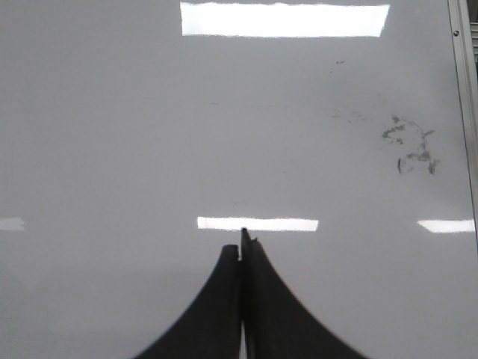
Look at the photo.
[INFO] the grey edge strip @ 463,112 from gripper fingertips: 346mm.
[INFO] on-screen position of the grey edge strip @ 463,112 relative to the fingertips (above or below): Above.
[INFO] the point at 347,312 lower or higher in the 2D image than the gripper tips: Lower.
